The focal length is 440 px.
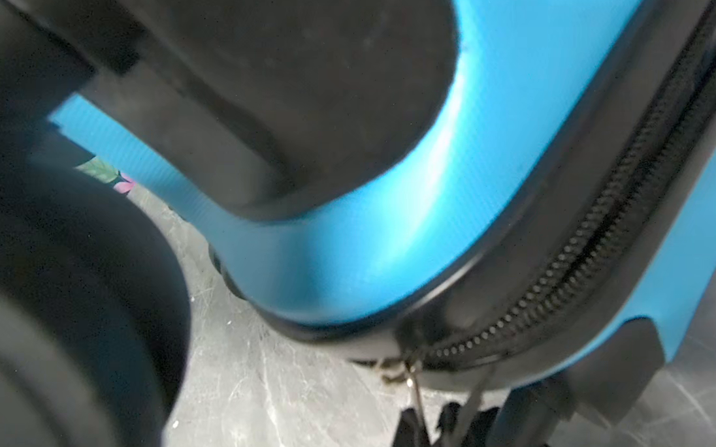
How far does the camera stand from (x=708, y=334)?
0.171 meters

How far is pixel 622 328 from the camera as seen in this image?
0.104 metres

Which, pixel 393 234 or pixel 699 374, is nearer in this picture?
pixel 393 234

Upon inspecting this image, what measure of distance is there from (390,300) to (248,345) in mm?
300

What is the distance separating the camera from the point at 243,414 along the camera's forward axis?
0.333m

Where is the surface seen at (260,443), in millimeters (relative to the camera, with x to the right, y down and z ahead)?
(-58, 130, 310)

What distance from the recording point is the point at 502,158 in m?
0.065

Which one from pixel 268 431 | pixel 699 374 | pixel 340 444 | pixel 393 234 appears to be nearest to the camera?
pixel 393 234

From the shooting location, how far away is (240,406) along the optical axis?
13.33 inches

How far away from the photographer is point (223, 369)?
36.8cm

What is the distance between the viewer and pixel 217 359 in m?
0.380

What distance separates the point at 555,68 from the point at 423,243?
3.4 cm

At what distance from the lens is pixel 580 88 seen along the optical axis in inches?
2.51

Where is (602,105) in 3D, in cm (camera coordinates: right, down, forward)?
(3.9, -1.8, 6.4)

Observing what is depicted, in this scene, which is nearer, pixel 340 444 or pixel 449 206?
pixel 449 206

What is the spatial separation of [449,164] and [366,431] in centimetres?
23.1

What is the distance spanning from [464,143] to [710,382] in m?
0.180
